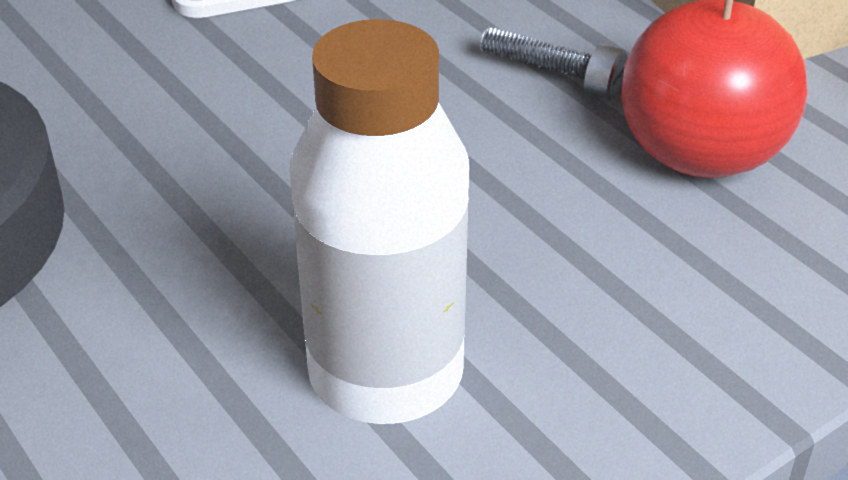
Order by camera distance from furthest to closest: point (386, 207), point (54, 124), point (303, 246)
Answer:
point (54, 124)
point (303, 246)
point (386, 207)

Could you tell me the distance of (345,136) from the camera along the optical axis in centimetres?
30.6

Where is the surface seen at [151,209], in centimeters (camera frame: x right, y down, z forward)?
(-9.0, -1.0, 42.9)

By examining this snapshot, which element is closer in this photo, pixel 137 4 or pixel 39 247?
pixel 39 247

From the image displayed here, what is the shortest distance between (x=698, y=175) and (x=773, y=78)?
0.138ft

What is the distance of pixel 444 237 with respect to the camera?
323 millimetres

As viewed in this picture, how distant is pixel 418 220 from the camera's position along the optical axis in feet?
1.028

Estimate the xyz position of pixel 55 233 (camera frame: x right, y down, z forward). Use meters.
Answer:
(-0.116, -0.002, 0.409)

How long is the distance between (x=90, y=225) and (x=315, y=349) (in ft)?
0.363

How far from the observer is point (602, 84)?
46.3cm

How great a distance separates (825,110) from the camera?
1.540ft

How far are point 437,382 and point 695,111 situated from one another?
0.124 metres

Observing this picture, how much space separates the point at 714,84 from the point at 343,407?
0.153 meters

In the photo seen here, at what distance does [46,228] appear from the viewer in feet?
1.316

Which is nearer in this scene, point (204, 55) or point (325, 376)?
point (325, 376)

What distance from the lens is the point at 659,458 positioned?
1.153 feet

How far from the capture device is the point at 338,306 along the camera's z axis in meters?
0.334
